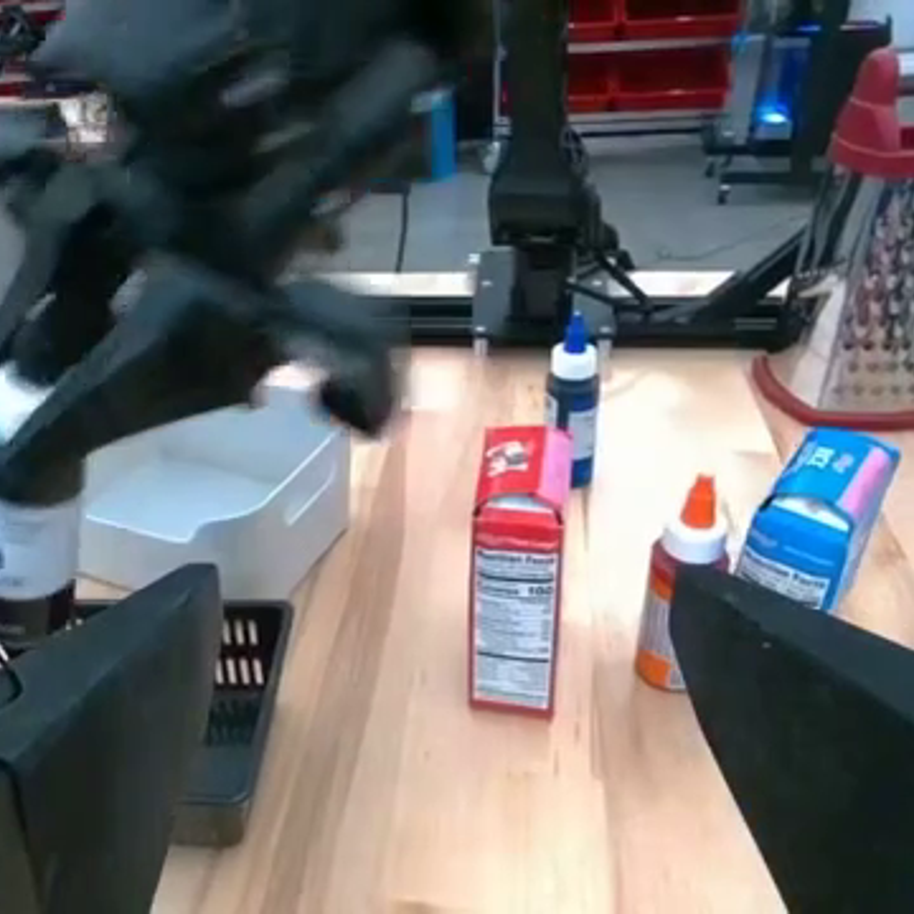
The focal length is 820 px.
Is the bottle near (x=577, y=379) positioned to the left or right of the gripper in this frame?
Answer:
Right, I think.
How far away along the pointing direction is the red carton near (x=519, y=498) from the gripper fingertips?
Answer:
22.0cm forward.
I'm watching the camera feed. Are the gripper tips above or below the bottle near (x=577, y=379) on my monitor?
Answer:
The gripper tips appear below the bottle near (x=577, y=379) in the shot.
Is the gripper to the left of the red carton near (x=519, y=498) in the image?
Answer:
Yes.
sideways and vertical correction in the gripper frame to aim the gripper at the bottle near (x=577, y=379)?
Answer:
Shift 11.4cm to the right and 7.0cm down.
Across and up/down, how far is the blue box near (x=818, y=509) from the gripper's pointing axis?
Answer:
Shift 16.2cm to the right and 7.1cm down.
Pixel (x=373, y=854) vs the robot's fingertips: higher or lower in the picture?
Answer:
In the picture, pixel (x=373, y=854) appears lower than the robot's fingertips.
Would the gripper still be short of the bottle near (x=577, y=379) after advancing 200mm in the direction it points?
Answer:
Yes.
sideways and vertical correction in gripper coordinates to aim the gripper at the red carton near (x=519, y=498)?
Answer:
Move 4.8cm to the right and 7.5cm down.
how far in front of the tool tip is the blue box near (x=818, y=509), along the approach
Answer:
Close to 20.0cm.
